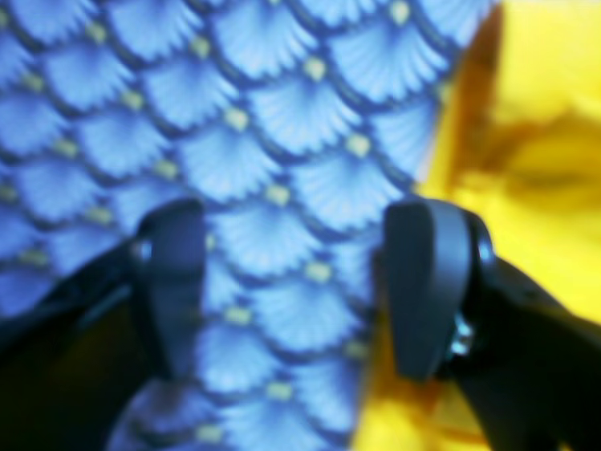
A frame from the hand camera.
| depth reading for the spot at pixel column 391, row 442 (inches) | 4.7 |
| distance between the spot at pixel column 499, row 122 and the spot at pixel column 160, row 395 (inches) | 5.0 |
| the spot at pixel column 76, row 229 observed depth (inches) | 5.7 |
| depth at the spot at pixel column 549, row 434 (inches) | 2.6 |
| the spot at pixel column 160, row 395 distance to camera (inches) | 5.4 |
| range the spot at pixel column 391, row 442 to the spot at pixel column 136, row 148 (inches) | 4.7 |
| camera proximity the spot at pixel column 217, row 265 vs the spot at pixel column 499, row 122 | spot at pixel column 499, row 122 |
